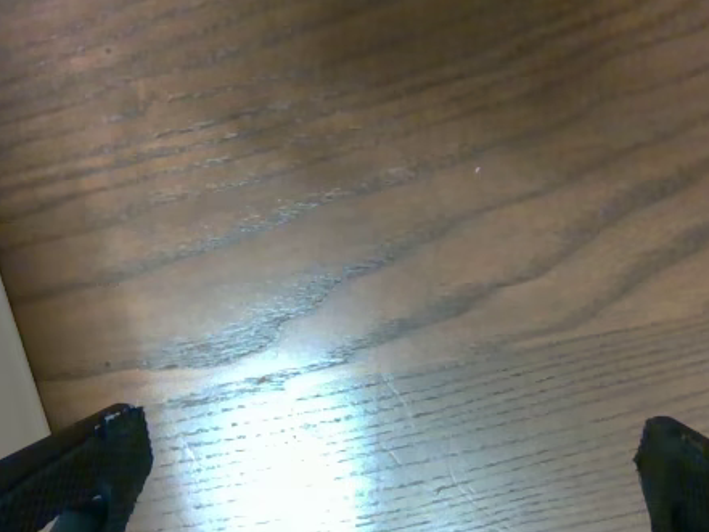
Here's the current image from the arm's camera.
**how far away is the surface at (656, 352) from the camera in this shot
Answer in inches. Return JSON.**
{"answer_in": 6.6}

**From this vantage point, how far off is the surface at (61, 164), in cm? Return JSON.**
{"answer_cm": 17.1}

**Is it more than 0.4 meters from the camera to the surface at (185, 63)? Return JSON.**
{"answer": false}

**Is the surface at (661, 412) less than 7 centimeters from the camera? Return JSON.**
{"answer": false}

